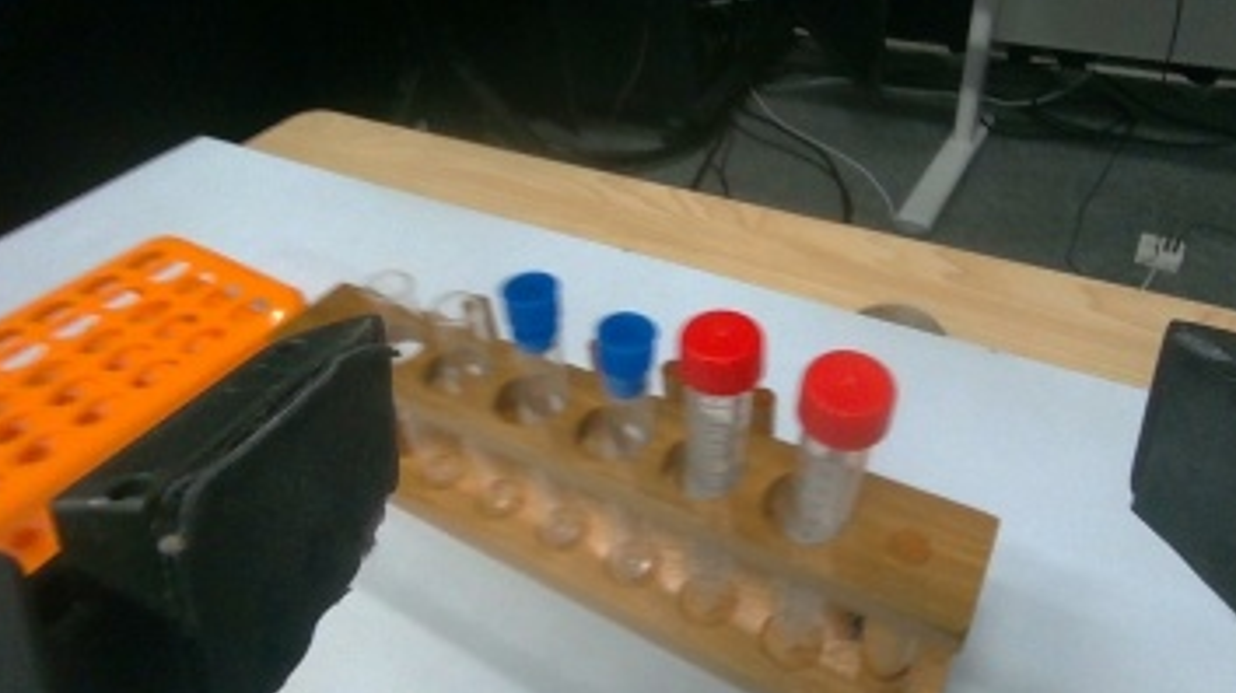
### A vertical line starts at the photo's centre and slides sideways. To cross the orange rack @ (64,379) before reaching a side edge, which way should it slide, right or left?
left

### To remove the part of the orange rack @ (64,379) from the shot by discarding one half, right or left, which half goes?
left

